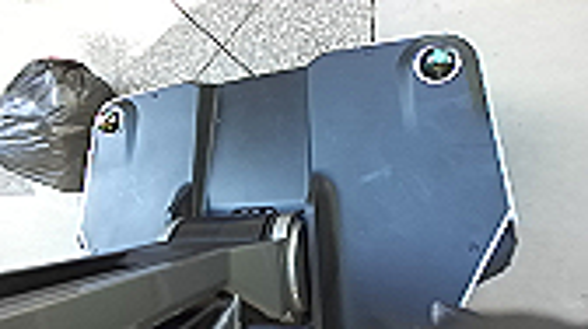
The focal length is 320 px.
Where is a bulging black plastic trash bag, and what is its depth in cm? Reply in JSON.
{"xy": [54, 96], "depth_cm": 74.4}
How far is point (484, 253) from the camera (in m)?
0.366
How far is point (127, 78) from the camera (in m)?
0.926
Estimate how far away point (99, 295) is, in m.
0.150
